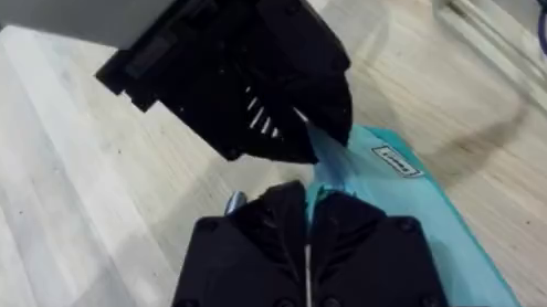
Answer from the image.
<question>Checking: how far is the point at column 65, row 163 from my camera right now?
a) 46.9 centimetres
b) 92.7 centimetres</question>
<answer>a</answer>
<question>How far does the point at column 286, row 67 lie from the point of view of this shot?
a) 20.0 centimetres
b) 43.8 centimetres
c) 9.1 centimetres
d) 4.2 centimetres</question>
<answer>a</answer>
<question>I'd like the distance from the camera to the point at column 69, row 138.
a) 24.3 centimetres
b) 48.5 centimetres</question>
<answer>b</answer>
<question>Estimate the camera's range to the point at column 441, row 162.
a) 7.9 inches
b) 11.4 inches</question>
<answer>b</answer>
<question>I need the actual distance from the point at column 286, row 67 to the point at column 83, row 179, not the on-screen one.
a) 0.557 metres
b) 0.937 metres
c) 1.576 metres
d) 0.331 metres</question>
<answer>d</answer>
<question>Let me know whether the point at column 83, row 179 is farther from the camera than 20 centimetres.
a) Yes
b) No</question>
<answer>a</answer>
